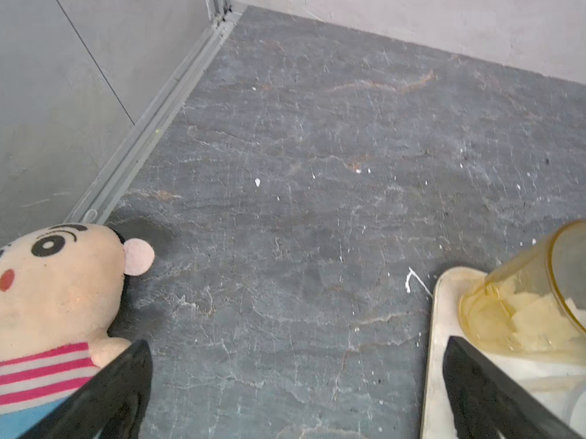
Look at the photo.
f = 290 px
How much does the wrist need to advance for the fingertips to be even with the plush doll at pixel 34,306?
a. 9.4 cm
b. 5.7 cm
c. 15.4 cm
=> a. 9.4 cm
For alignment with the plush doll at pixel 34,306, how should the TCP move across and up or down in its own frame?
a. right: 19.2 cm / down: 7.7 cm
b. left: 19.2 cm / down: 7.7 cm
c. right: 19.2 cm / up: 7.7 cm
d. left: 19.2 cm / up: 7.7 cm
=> b. left: 19.2 cm / down: 7.7 cm
